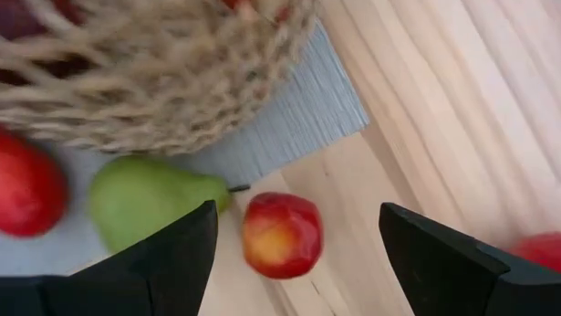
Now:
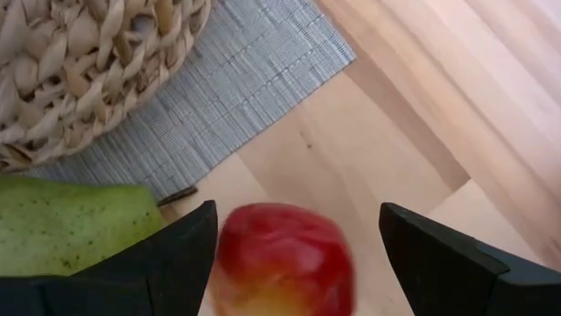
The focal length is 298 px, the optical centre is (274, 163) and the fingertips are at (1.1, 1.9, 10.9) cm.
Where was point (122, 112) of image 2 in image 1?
[222, 135]
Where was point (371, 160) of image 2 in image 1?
[364, 192]
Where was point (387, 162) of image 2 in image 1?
[374, 196]
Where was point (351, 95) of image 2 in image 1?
[361, 148]
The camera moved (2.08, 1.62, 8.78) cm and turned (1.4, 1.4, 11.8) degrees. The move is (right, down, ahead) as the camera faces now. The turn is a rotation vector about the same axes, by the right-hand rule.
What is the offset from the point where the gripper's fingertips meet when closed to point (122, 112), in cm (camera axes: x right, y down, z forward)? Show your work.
Match in image 1: (222, 135)
Lens distortion: small
Without the rotation = (222, 135) rotated by (-1.4, -1.4, -11.8) degrees = (211, 154)
Parallax in x = 211 - 122 = 89 px
Pixels from centre = 211 - 274 = -63 px
Depth = (focal length × move right - pixels from centre × move ahead) / parallax = (298 × 2.08 - (-63) × 8.78) / 89 = (619.84 - (-553.14)) / 89 = 1172.98 / 89 = 13.2 cm
Right of the camera = (x - centre x) × depth / focal length = (122 - 274) × 13.2 / 298 = -6.7 cm
Down from the camera = (y - centre y) × depth / focal length = (112 - 163) × 13.2 / 298 = -2.3 cm
From the fingertips = (right, down, depth) - fingertips = (-6.7, -2.3, 13.2) - (1.1, 1.9, 10.9) = (-7.8, -4.2, 2.3) cm
Is that point where the fingertips would close? no
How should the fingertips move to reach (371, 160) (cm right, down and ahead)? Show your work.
Match in image 1: (364, 192)
Lens distortion: small
Without the rotation = (364, 192) rotated by (-1.4, -1.4, -11.8) degrees = (361, 181)
Parallax in y = 181 - 160 = 21 px
Pixels from centre = 181 - 163 = 18 px
Depth = (focal length × move down - pixels from centre × move ahead) / parallax = (298 × 1.62 - 18 × 8.78) / 21 = (482.76 - 158.04) / 21 = 324.72 / 21 = 15.5 cm
Right of the camera = (x - centre x) × depth / focal length = (371 - 274) × 15.5 / 298 = 5.0 cm
Down from the camera = (y - centre y) × depth / focal length = (160 - 163) × 15.5 / 298 = -0.2 cm
From the fingertips = (right, down, depth) - fingertips = (5.0, -0.2, 15.5) - (1.1, 1.9, 10.9) = (3.9, -2.1, 4.6) cm
Is that point where the fingertips would close? no
